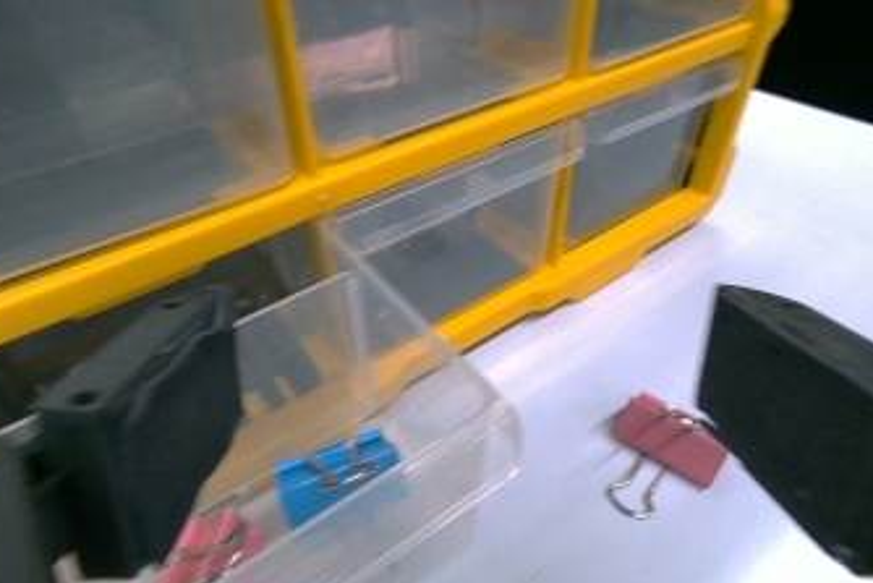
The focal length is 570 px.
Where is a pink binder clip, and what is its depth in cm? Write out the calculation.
Pixel: (673, 440)
Endpoints: (630, 516), (684, 414)
Apparent size = √((684 − 630)² + (516 − 414)²) = 115 px
True size ≈ 4.6 cm
Depth = focal length × true size ÷ apparent size = 570 × 4.6 ÷ 115 = 22.8 cm
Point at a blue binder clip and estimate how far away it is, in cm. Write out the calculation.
Pixel: (325, 477)
Endpoints: (281, 500), (382, 439)
Apparent size = √((382 − 281)² + (500 − 439)²) = 118 px
True size ≈ 3.8 cm
Depth = focal length × true size ÷ apparent size = 570 × 3.8 ÷ 118 = 18.4 cm
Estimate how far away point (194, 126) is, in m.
0.153
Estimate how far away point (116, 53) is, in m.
0.133
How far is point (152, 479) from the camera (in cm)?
7.2
